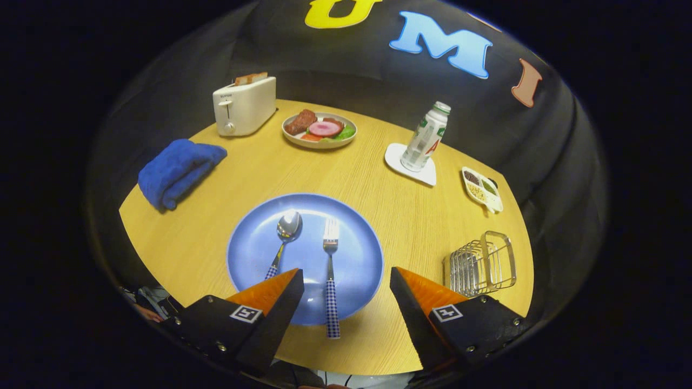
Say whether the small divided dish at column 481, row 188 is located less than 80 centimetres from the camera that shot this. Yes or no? Yes.
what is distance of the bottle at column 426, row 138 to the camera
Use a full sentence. Measured from the camera, the bottle at column 426, row 138 is 33.4 centimetres away.
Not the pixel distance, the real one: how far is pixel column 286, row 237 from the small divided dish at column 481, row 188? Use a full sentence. The distance from pixel column 286, row 237 to the small divided dish at column 481, row 188 is 53.6 centimetres.
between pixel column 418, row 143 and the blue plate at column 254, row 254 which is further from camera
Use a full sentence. As for pixel column 418, row 143 and the blue plate at column 254, row 254, the farther away is pixel column 418, row 143.
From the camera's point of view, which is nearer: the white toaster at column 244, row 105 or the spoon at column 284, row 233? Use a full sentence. Between the white toaster at column 244, row 105 and the spoon at column 284, row 233, the one that comes first in depth is the spoon.
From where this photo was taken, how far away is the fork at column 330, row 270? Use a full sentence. Seen from the camera, the fork at column 330, row 270 lies at a depth of 21.2 centimetres.
